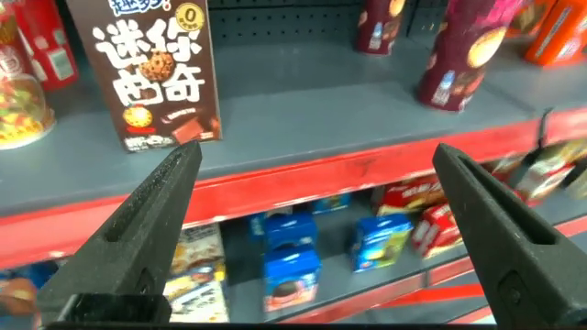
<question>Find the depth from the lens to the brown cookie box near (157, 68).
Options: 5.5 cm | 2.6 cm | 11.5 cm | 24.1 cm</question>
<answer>24.1 cm</answer>
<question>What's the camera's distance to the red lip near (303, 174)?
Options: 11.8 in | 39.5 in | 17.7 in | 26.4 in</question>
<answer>11.8 in</answer>
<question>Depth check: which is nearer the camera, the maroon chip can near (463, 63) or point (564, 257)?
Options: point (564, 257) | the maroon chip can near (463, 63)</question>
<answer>point (564, 257)</answer>
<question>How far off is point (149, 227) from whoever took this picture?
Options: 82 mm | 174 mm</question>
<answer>82 mm</answer>
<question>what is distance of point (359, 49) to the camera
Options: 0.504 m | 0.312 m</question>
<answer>0.504 m</answer>
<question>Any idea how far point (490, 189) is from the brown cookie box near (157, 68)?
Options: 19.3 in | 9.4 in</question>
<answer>9.4 in</answer>
